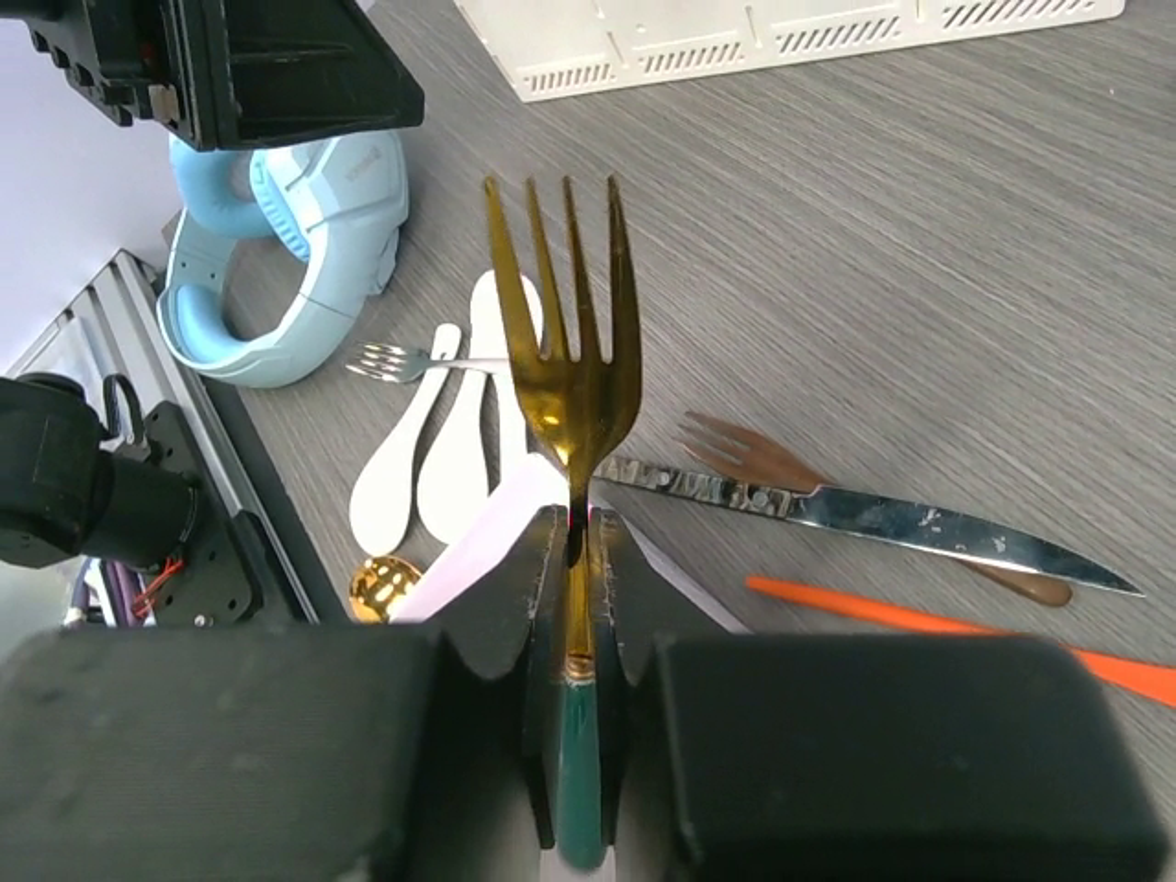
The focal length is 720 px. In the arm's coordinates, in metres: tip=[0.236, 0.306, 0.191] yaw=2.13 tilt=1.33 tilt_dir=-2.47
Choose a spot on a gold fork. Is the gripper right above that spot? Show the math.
Gold fork: at (581, 403)
Where the gripper would land: (761, 648)
Error right in the image ≈ 0.011 m (as if seen from straight overhead; perspective puts the point's pixel left of the landing spot)
Error up in the image ≈ 0.016 m
Image right, in the arm's axes = (cos(yaw), sin(yaw)) = (cos(2.13), sin(2.13)) = (-0.531, 0.848)
Image up, in the arm's axes = (-sin(yaw), cos(yaw)) = (-0.848, -0.531)
Move = error right × image right + error up × image up = 0.011 × (-0.531, 0.848) + 0.016 × (-0.848, -0.531) = (-0.019, 0.001) m
Goal = tip + move = (0.236, 0.306) + (-0.019, 0.001) = (0.217, 0.307) m
Length of the move = √((-0.019)² + 0.001²) = 0.019 m
Lined up (within 0.02 m)? 0.019 < 0.02, so yes
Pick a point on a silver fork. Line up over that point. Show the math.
Silver fork: at (386, 362)
Where the gripper would land: (761, 648)
Error right in the image ≈ -0.210 m
Error up in the image ≈ 0.181 m
Image right, in the arm's axes = (cos(yaw), sin(yaw)) = (cos(2.13), sin(2.13)) = (-0.531, 0.848)
Image up, in the arm's axes = (-sin(yaw), cos(yaw)) = (-0.848, -0.531)
Move = error right × image right + error up × image up = -0.210 × (-0.531, 0.848) + 0.181 × (-0.848, -0.531) = (-0.042, -0.274) m
Goal = tip + move = (0.236, 0.306) + (-0.042, -0.274) = (0.194, 0.032) m
Length of the move = √((-0.042)² + (-0.274)²) = 0.277 m
Already lined up (within 0.02 m)? 0.277 ≥ 0.02, so no
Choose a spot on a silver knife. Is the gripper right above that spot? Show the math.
Silver knife: at (912, 524)
Where the gripper would land: (761, 648)
Error right in the image ≈ 0.065 m
Error up in the image ≈ 0.040 m
Image right, in the arm's axes = (cos(yaw), sin(yaw)) = (cos(2.13), sin(2.13)) = (-0.531, 0.848)
Image up, in the arm's axes = (-sin(yaw), cos(yaw)) = (-0.848, -0.531)
Move = error right × image right + error up × image up = 0.065 × (-0.531, 0.848) + 0.040 × (-0.848, -0.531) = (-0.068, 0.034) m
Goal = tip + move = (0.236, 0.306) + (-0.068, 0.034) = (0.168, 0.340) m
Length of the move = √((-0.068)² + 0.034²) = 0.076 m
Lined up (within 0.02 m)? 0.076 ≥ 0.02, so no
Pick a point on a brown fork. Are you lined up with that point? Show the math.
Brown fork: at (737, 451)
Where the gripper would land: (761, 648)
Error right in the image ≈ -0.001 m
Error up in the image ≈ 0.085 m
Image right, in the arm's axes = (cos(yaw), sin(yaw)) = (cos(2.13), sin(2.13)) = (-0.531, 0.848)
Image up, in the arm's axes = (-sin(yaw), cos(yaw)) = (-0.848, -0.531)
Move = error right × image right + error up × image up = -0.001 × (-0.531, 0.848) + 0.085 × (-0.848, -0.531) = (-0.072, -0.046) m
Goal = tip + move = (0.236, 0.306) + (-0.072, -0.046) = (0.164, 0.260) m
Length of the move = √((-0.072)² + (-0.046)²) = 0.085 m
Lined up (within 0.02 m)? 0.085 ≥ 0.02, so no
